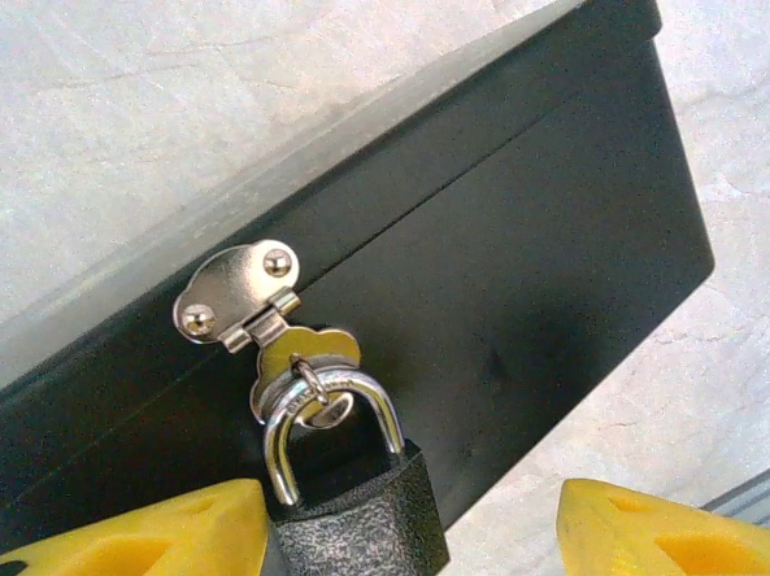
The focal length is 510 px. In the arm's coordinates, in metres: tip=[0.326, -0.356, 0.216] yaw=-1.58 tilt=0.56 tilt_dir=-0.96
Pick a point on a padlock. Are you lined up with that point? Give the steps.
Padlock: at (365, 545)
Going straight down, the gripper lands at: (399, 493)
Error right in the picture ~ -0.008 m
Error up in the picture ~ -0.008 m
Picture right, in the arm's axes = (cos(yaw), sin(yaw)) = (cos(-1.58), sin(-1.58)) = (-0.009, -1.000)
Picture up, in the arm's axes = (-sin(yaw), cos(yaw)) = (1.000, -0.009)
Move = error right * picture right + error up * picture up = -0.008 * (-0.009, -1.000) + (-0.008) * (1.000, -0.009) = (-0.008, 0.008) m
Target = tip + move = (0.326, -0.356) + (-0.008, 0.008) = (0.318, -0.348) m
Length of the move = sqrt((-0.008)**2 + 0.008**2) = 0.011 m
Lined up (within 0.02 m)? 0.011 < 0.02, so yes
